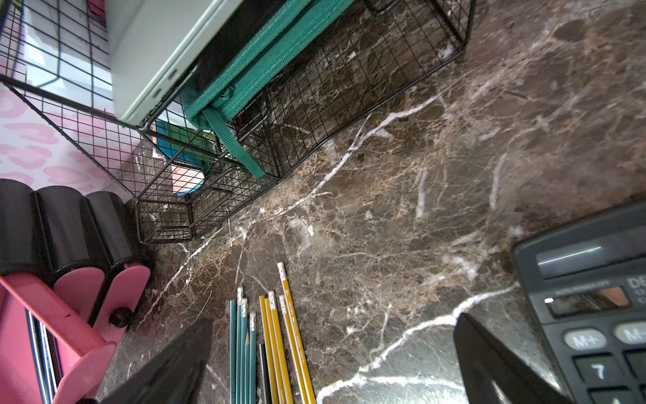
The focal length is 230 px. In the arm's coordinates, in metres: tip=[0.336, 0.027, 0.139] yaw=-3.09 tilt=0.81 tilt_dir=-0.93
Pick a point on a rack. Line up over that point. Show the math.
Rack: pixel (389, 44)
Where the gripper would land: (397, 287)
Gap right in the picture ≈ 0.006 m (as if seen from straight overhead; perspective puts the point's pixel left of the landing spot)
Gap up in the picture ≈ 0.223 m
Picture right, in the arm's axes = (cos(yaw), sin(yaw)) = (cos(-3.09), sin(-3.09)) = (-0.999, -0.052)
Picture up, in the arm's axes = (-sin(yaw), cos(yaw)) = (0.052, -0.999)
Move = gap right × picture right + gap up × picture up = 0.006 × (-0.999, -0.052) + 0.223 × (0.052, -0.999) = (0.006, -0.223) m
Goal = tip + move = (0.336, 0.027) + (0.006, -0.223) = (0.342, -0.196) m
Length of the move = √(0.006² + (-0.223)²) = 0.223 m
Lined up before the move (within 0.02 m)? 0.223 ≥ 0.02, so no
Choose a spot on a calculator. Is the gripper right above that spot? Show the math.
Calculator: pixel (579, 265)
Where the gripper would land: (397, 287)
Gap right in the picture ≈ 0.107 m
Gap up in the picture ≈ 0.024 m
Picture right, in the arm's axes = (cos(yaw), sin(yaw)) = (cos(-3.09), sin(-3.09)) = (-0.999, -0.052)
Picture up, in the arm's axes = (-sin(yaw), cos(yaw)) = (0.052, -0.999)
Move = gap right × picture right + gap up × picture up = 0.107 × (-0.999, -0.052) + 0.024 × (0.052, -0.999) = (-0.106, -0.030) m
Goal = tip + move = (0.336, 0.027) + (-0.106, -0.030) = (0.230, -0.003) m
Length of the move = √((-0.106)² + (-0.030)²) = 0.110 m
Lined up (within 0.02 m)? 0.110 ≥ 0.02, so no
